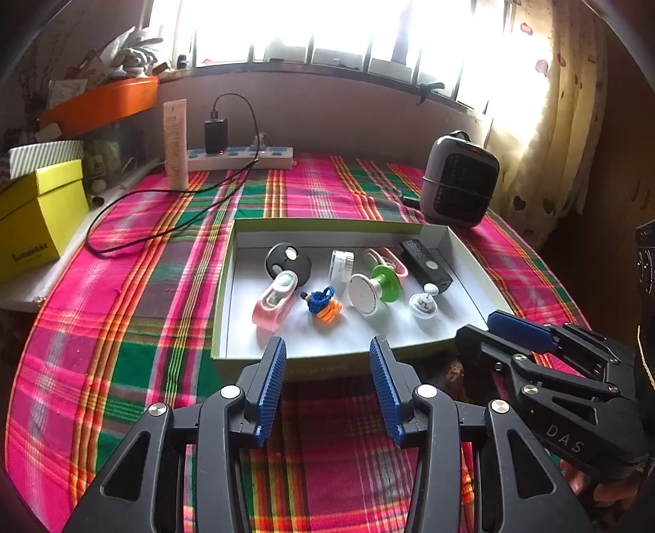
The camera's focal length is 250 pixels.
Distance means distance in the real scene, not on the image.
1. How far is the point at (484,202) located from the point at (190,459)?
45.0 cm
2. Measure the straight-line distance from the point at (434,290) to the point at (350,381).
9.8 cm
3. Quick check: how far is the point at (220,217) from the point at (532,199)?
87.9 cm
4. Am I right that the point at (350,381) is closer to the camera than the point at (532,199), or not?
yes
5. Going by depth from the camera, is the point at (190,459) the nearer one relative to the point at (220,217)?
yes
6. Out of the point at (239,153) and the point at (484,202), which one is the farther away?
the point at (239,153)
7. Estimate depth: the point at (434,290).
19.2 cm
